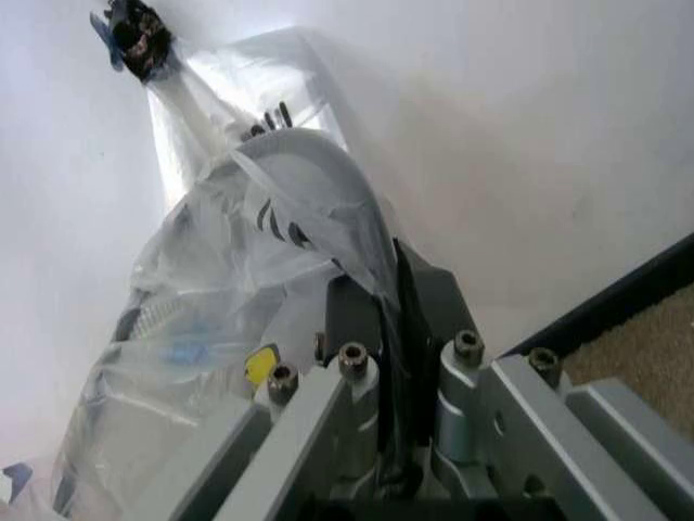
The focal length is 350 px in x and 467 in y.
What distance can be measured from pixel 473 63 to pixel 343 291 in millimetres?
347

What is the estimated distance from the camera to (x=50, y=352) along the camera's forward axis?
0.557m

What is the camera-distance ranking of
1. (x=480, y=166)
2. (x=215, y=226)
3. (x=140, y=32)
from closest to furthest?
(x=215, y=226) < (x=140, y=32) < (x=480, y=166)

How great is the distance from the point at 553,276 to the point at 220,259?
0.453m

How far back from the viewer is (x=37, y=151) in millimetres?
439

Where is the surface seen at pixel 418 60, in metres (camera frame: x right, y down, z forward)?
(0.081, -0.165, 0.380)

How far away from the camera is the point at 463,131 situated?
15.92 inches

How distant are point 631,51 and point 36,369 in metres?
0.888

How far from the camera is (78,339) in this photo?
54.4 cm

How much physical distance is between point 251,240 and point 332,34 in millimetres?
285

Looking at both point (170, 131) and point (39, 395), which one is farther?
point (39, 395)

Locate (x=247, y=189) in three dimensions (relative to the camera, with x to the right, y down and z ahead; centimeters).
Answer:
(-4.0, -2.3, 14.8)

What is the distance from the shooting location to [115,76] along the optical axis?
40.2cm

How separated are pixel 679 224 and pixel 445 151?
30.6 centimetres

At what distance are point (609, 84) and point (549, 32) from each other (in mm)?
85

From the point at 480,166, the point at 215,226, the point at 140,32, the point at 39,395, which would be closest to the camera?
the point at 215,226

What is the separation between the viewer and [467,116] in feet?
1.307

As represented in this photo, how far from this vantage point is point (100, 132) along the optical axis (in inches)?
16.78

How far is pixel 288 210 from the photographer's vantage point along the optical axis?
0.127m

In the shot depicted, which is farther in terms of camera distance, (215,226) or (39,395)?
(39,395)

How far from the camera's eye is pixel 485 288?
0.477m

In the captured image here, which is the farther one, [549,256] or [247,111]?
[549,256]

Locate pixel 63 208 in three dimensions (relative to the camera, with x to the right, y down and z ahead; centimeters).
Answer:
(-37.4, -5.4, 46.5)
